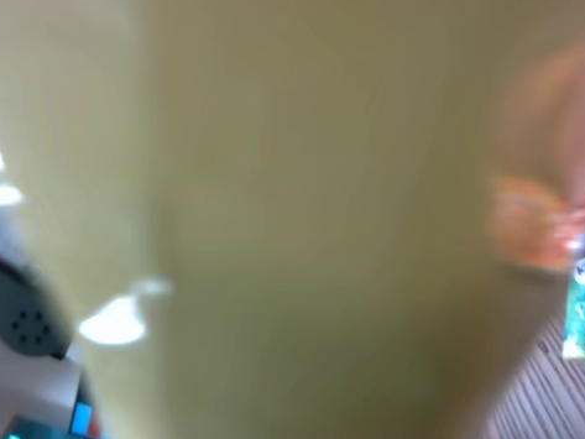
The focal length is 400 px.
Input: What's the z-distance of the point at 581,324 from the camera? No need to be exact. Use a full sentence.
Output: The distance from the camera to the point at 581,324 is 0.27 metres.
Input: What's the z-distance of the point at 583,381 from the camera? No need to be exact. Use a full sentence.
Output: The distance from the camera to the point at 583,381 is 0.29 metres.
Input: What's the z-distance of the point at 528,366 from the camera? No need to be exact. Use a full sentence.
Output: The distance from the camera to the point at 528,366 is 0.33 metres.
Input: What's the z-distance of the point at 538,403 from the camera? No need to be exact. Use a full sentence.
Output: The distance from the camera to the point at 538,403 is 0.31 metres.
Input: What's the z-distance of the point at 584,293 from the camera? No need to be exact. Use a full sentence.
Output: The distance from the camera to the point at 584,293 is 0.28 metres.
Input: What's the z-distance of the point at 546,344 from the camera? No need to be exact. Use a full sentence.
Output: The distance from the camera to the point at 546,344 is 0.33 metres.
